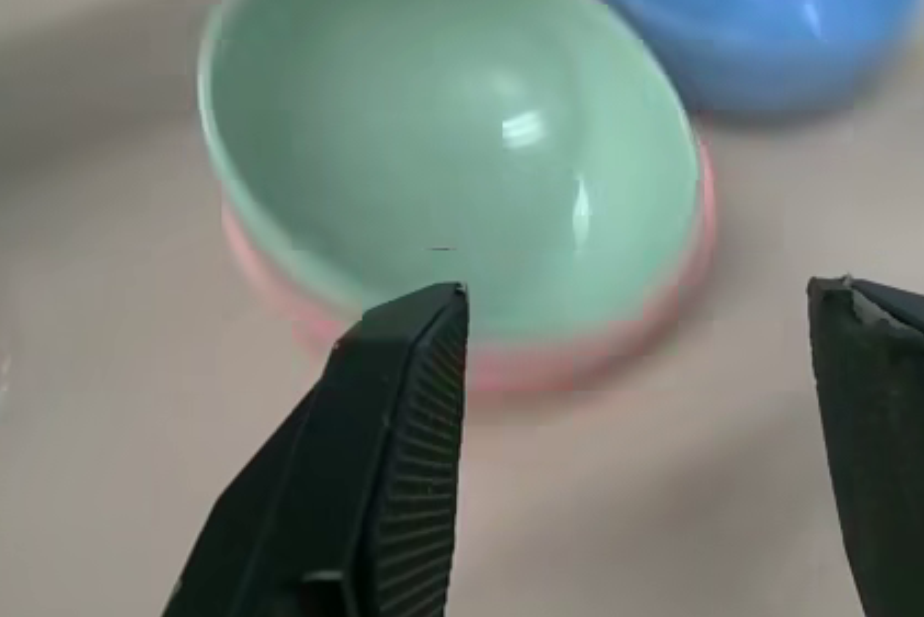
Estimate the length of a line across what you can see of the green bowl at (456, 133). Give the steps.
Actual size ≈ 13.5 cm
Edges: (201, 77), (696, 187)
Size in the image = √((696 - 201)² + (187 - 77)²) = 507 px
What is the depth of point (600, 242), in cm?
26.2
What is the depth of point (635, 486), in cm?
23.7
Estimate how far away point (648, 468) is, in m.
0.242
